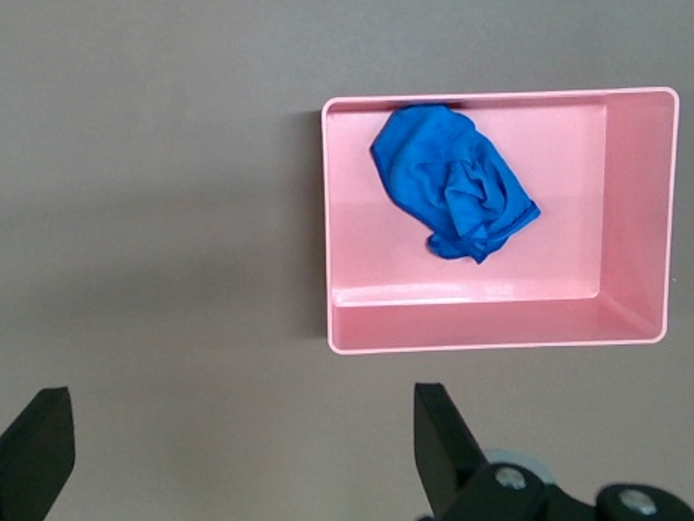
Operator: Which vertical edge of the picture, right or left, is furthest from the pink bin at <579, 279>?
Robot: left
Operator: If both were equally far from the lens, would the cloth at <443, 171> block less of the view behind it than the pink bin at <579, 279>?
Robot: yes
Operator: If an opening were sized for the pink bin at <579, 279> but the cloth at <443, 171> needed to pass through, would it be too wide or too narrow?
Robot: too wide
